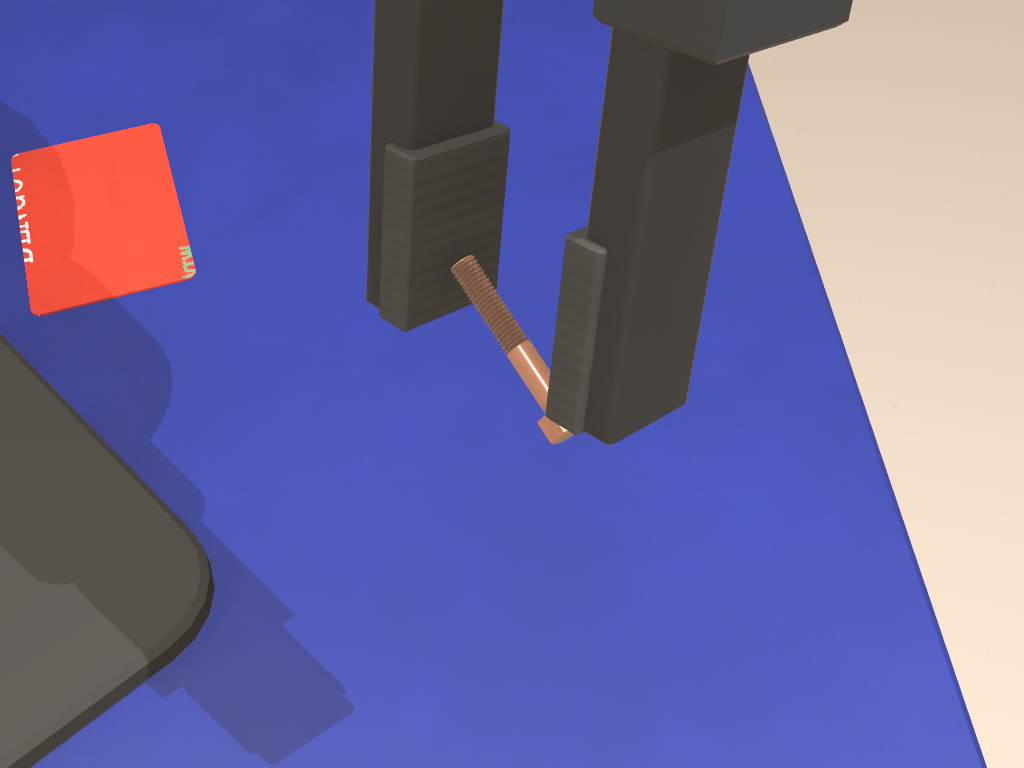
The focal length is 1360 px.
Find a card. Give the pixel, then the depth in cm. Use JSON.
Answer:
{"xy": [99, 219], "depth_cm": 46.8}

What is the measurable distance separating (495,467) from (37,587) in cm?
12.9

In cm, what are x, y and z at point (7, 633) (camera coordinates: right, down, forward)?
(-13.0, 6.4, 35.1)

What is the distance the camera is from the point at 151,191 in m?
0.476

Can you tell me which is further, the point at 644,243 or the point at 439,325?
the point at 439,325

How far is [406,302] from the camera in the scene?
9.28 inches

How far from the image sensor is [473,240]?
24.1 cm

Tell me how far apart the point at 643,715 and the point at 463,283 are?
0.492 feet

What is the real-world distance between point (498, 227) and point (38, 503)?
0.641 ft

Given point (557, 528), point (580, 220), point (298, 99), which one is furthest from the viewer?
point (298, 99)

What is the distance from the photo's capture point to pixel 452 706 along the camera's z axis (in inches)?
13.53

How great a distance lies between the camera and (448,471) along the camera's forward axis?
0.392 meters

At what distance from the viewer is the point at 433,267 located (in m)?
0.236

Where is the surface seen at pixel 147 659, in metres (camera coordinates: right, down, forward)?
(-0.093, 0.070, 0.346)

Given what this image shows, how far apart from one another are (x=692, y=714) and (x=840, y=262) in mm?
1475

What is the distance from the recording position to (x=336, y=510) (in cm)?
38.5

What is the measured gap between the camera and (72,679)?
0.341 m

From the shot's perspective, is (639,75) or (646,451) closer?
(639,75)
